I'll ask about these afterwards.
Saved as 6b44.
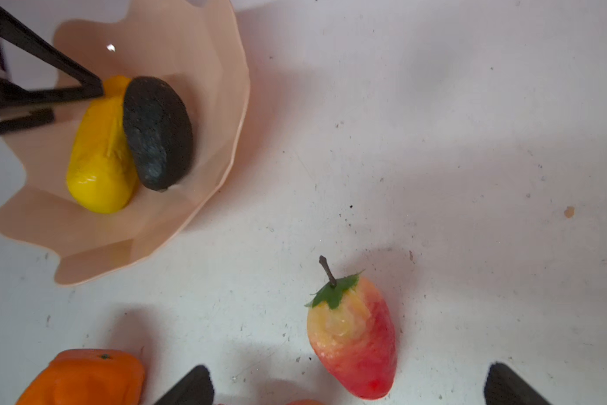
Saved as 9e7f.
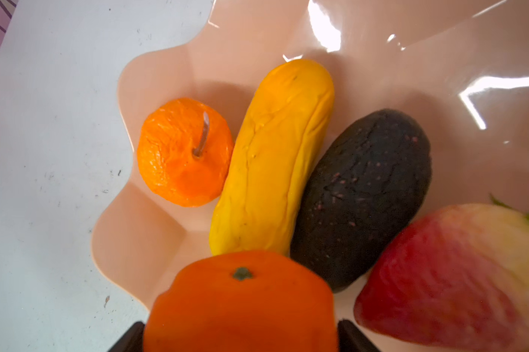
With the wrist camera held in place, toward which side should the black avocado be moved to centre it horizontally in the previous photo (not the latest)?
Right
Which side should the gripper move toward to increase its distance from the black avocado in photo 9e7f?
Left
